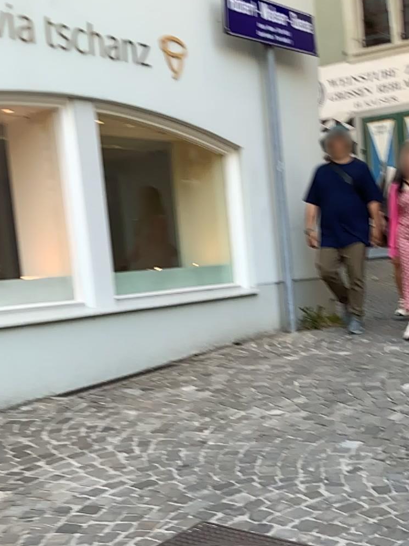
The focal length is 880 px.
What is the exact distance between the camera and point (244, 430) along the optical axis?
14.4 feet

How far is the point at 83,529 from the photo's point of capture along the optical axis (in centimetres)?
319

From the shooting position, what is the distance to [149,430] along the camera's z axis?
14.8 feet

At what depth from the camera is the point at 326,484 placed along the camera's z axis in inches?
138

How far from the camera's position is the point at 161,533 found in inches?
123
